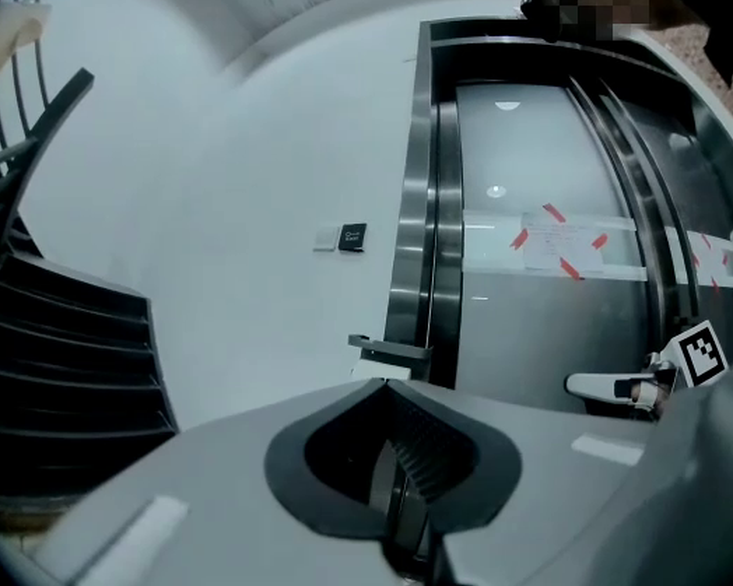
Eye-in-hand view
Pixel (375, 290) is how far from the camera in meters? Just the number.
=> 0.583
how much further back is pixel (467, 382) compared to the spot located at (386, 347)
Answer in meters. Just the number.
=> 0.200
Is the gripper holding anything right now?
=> I can't see any object clearly held in the gripper.
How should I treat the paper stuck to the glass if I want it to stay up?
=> Avoid pulling at the paper or its strips of red tape, since they look like they are what holds it in place.
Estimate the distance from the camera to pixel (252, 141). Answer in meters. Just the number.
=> 1.097
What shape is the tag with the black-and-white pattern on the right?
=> It is a flat square, seen tilted at an angle.
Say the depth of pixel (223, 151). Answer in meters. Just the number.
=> 1.268
